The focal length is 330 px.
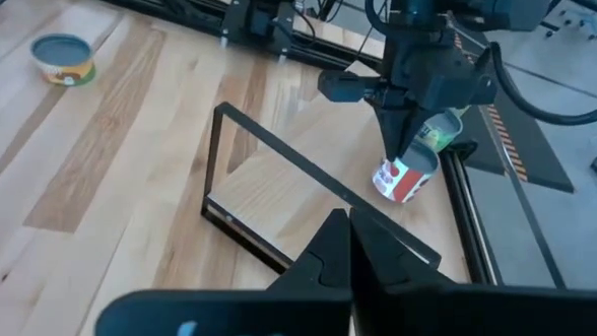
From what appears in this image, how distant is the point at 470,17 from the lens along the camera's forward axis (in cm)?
26.6

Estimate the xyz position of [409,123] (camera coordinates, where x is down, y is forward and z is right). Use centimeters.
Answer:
(-4.8, 34.9, 12.1)

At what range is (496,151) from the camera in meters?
2.236

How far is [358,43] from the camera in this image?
2.373 feet

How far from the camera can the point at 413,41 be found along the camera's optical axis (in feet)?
0.983

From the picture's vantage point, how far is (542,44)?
11.819 ft

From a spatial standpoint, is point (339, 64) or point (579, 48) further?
point (579, 48)

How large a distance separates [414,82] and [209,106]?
313mm

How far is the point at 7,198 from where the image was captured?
1.123 ft

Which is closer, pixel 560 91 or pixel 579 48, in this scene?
pixel 560 91

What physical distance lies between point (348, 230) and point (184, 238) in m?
0.322

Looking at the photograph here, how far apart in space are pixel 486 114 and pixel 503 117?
0.176 m

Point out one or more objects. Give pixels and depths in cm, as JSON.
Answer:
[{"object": "red-labelled can", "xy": [404, 177], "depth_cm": 39.8}]

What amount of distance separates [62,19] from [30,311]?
43.6 cm

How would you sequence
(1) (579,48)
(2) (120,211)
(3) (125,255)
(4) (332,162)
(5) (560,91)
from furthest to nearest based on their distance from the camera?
(1) (579,48) → (5) (560,91) → (4) (332,162) → (2) (120,211) → (3) (125,255)

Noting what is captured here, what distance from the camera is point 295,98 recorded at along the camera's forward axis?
56.6 centimetres

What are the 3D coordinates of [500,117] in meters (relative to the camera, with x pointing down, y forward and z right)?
(-0.407, 2.543, 1.620)

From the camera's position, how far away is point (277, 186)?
1.285 ft
